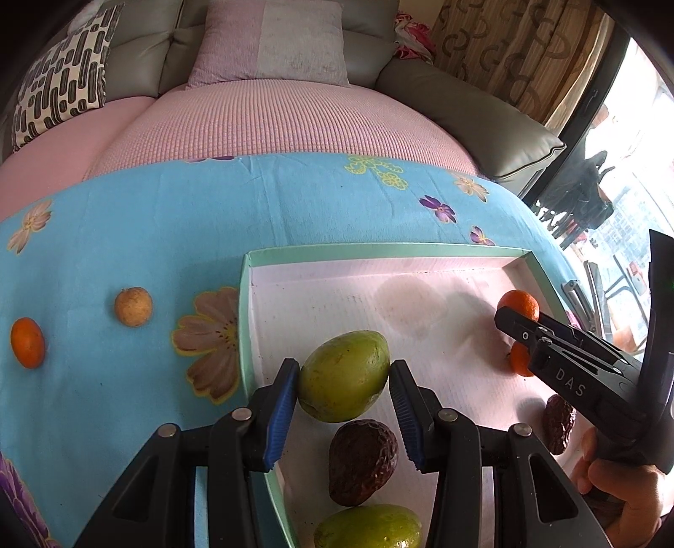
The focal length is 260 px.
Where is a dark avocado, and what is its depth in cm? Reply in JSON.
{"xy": [362, 462], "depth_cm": 9.2}
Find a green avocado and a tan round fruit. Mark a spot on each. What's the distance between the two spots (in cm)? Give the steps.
Green avocado: at (343, 375), depth ~ 10.1 cm
Tan round fruit: at (133, 305), depth ~ 11.3 cm
Offset across the image ~ 12.3 cm
Depth offset = 11.3 - 10.1 = 1.2 cm
Straight-line distance = sqrt(offset across the image**2 + depth offset**2) = sqrt(12.3**2 + 1.2**2) = 12.4 cm
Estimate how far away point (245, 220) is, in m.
0.187
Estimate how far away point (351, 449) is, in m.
0.095
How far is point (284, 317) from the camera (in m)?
0.149
